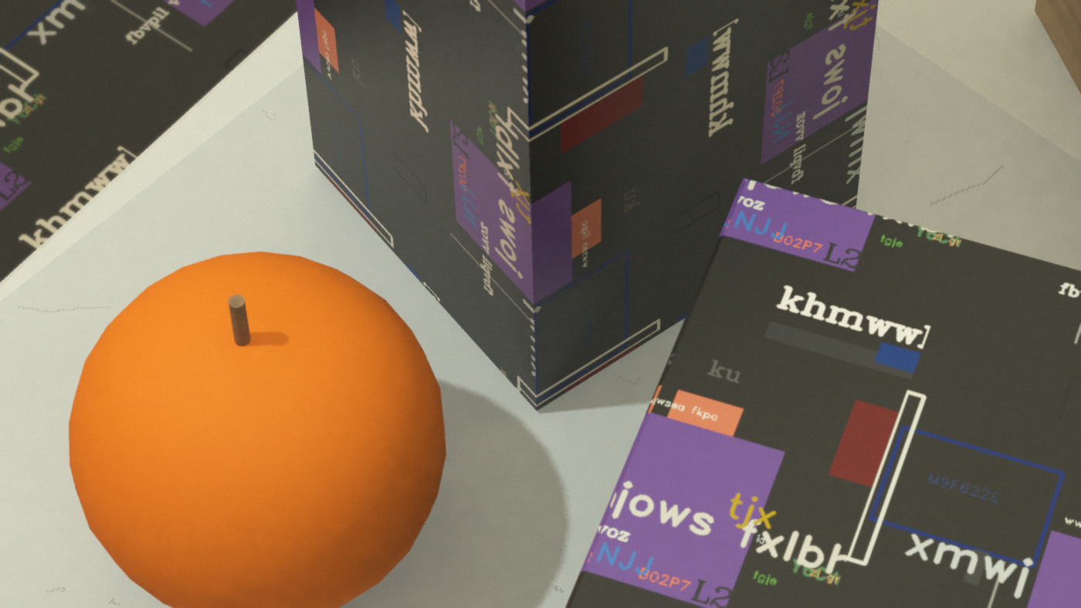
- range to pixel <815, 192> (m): 0.551
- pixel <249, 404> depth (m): 0.479
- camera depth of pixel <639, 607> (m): 0.442
